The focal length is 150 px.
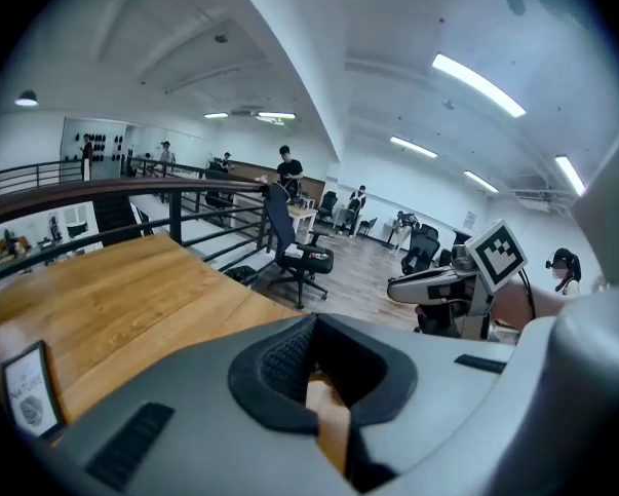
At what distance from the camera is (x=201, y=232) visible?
208.6 cm

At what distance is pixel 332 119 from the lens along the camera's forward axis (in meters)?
2.229

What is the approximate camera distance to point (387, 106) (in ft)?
7.766

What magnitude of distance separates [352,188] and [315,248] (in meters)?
3.921

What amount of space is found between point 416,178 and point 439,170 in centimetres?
85.1

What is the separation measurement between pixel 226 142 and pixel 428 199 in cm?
750.8

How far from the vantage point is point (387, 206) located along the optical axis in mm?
4471

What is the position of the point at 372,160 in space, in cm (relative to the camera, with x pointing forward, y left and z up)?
(409.0, -190.5, 263.4)

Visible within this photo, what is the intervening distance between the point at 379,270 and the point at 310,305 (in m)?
1.875

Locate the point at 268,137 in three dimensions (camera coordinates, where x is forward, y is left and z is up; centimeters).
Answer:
(451.9, 142.5, 382.8)

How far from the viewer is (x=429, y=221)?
421.9cm

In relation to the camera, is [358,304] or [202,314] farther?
[358,304]

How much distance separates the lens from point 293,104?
121.00 inches

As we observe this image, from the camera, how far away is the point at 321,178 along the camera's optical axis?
4.699 meters

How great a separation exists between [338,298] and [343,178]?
3981 mm

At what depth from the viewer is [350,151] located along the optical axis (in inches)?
163.32

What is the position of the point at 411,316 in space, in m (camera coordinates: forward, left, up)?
(1.712, -1.310, -0.904)

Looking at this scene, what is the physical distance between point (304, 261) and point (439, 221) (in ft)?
17.049

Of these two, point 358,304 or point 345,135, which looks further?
point 345,135

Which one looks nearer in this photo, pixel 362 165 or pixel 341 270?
pixel 341 270

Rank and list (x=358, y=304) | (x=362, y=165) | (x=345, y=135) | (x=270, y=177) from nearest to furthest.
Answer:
(x=358, y=304) → (x=345, y=135) → (x=362, y=165) → (x=270, y=177)

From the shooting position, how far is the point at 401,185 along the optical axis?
13.473 feet

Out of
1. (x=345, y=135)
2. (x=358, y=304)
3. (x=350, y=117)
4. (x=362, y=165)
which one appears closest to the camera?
(x=358, y=304)
